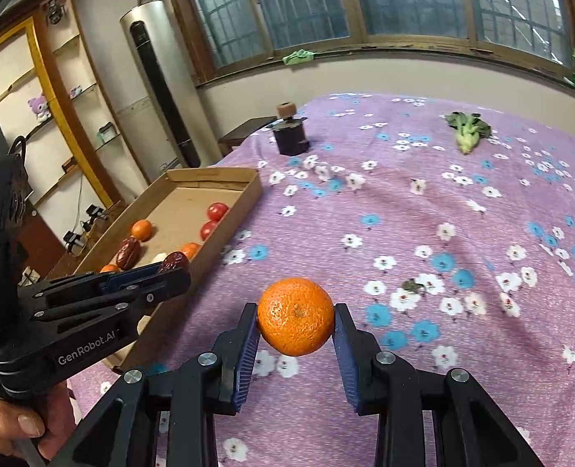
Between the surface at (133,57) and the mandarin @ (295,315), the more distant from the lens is the surface at (133,57).
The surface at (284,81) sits 4.7 ft from the camera.
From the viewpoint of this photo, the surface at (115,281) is 0.5 ft away.
